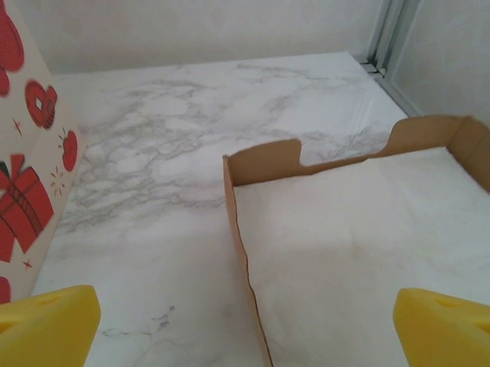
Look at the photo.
Input: how far do the fingers have to go forward to get to the cardboard tray at <271, 160>
[m] Answer in JSON.
Output: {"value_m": 0.147}
Input: Should the end effector go left or right so it's aligned with the cardboard tray at <271, 160>? Answer in JSON.
Output: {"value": "right"}
